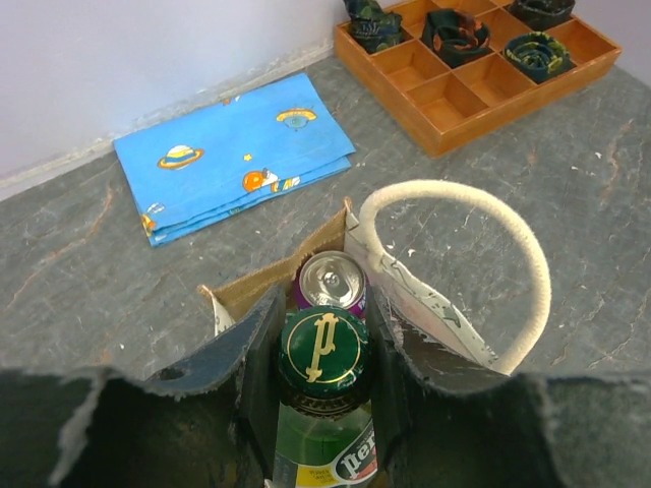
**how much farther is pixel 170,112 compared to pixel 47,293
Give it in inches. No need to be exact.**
Around 4 inches

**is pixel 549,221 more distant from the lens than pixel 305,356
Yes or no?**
Yes

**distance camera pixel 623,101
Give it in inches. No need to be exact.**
Around 23 inches

